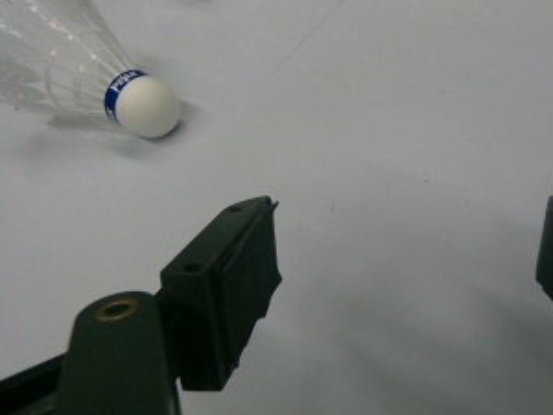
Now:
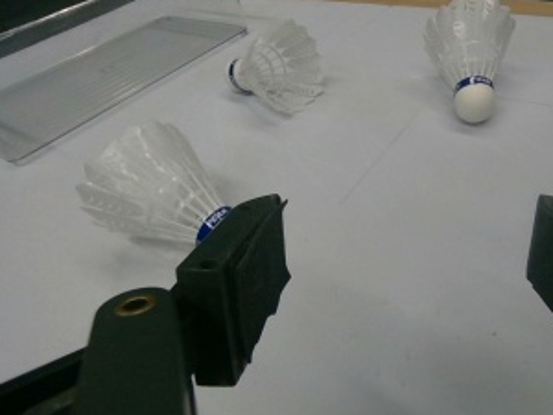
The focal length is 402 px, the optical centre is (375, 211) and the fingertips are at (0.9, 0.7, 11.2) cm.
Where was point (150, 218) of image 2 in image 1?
[49, 84]
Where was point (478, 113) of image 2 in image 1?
out of view
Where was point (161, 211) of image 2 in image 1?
[59, 76]
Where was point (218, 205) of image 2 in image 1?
[126, 67]
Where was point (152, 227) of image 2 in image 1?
[53, 96]
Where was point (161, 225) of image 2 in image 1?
[63, 93]
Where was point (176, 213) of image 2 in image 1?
[77, 77]
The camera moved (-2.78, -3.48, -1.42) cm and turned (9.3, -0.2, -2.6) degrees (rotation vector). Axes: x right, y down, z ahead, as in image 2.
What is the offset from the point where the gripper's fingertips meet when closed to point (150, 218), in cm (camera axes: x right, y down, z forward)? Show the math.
Same point in image 1: (49, 84)
Lens distortion: small
With the camera's turn undone = (49, 84) rotated by (-9.3, 0.2, 2.6) degrees = (68, 139)
Disparity in x = 68 - 150 = -82 px
Pixels from centre = 68 - 375 = -307 px
Depth = (focal length × move right - pixels from centre × move ahead) / disparity = (402 × (-2.78) - (-307) × (-1.42)) / (-82) = (-1117.56 - 435.94) / (-82) = -1553.5 / (-82) = 18.9 cm
Right of the camera = (x - centre x) × depth / focal length = (150 - 375) × 18.9 / 402 = -10.6 cm
Down from the camera = (y - centre y) × depth / focal length = (218 - 211) × 18.9 / 402 = 0.3 cm
Offset = (right, down, depth) - fingertips = (-10.6, 0.3, 18.9) - (0.9, 0.7, 11.2) = (-11.5, -0.4, 7.7) cm
Is that point where the fingertips would close? no
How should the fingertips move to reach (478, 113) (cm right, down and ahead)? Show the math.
Same point in image 1: out of view, so can't triangulate
Depth ≈ 25.2 cm
Right of the camera = (x - centre x) × depth / focal length = (478 - 375) × 25.2 / 402 = 6.5 cm
Down from the camera = (y - centre y) × depth / focal length = (113 - 211) × 25.2 / 402 = -6.1 cm
Offset = (right, down, depth) - fingertips = (6.5, -6.1, 25.2) - (0.9, 0.7, 11.2) = (5.6, -6.8, 14.0) cm
Is that point where the fingertips would close? no
